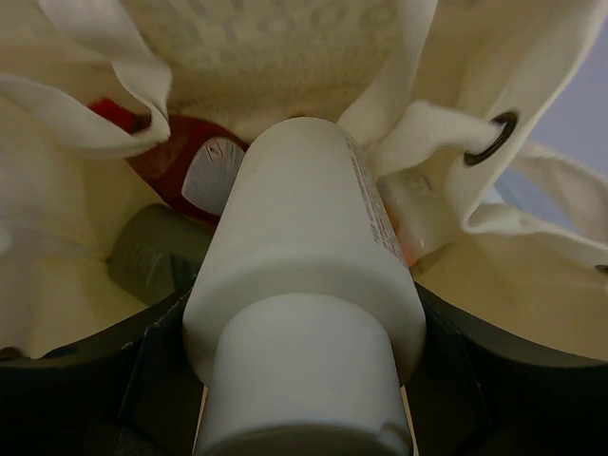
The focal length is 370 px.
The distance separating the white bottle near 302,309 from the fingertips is 6.4 centimetres.
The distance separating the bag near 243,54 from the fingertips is 12.1 centimetres.
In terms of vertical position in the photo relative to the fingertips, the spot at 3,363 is further down.
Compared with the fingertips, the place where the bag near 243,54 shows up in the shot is higher.
